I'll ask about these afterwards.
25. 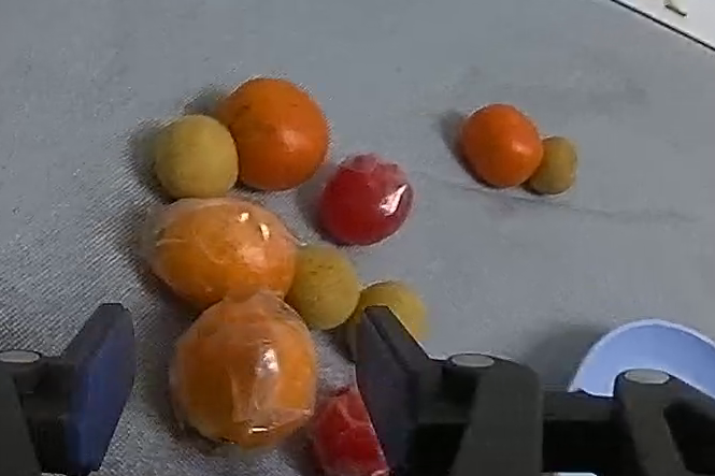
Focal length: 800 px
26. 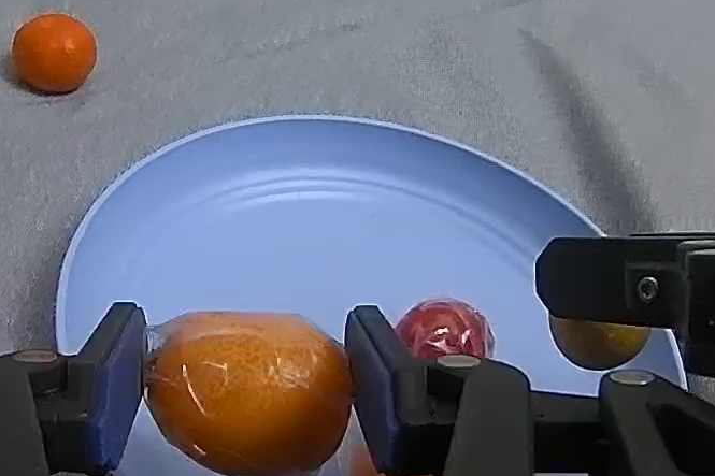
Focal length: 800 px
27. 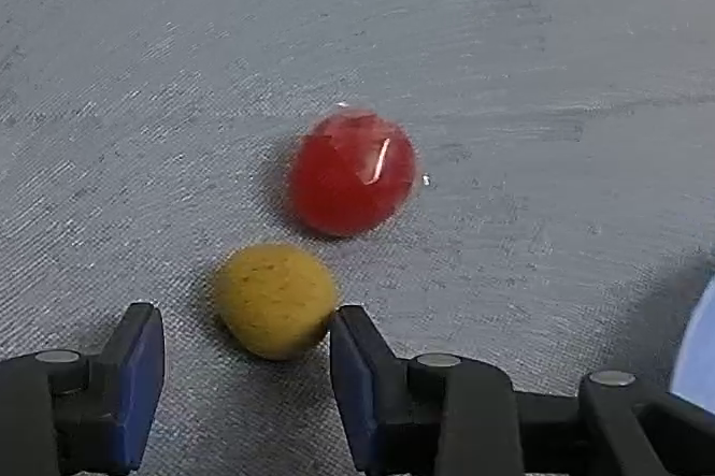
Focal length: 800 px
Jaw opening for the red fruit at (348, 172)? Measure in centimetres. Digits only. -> 3.1
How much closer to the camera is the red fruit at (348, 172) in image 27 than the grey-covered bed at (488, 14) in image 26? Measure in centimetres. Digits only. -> 27.8
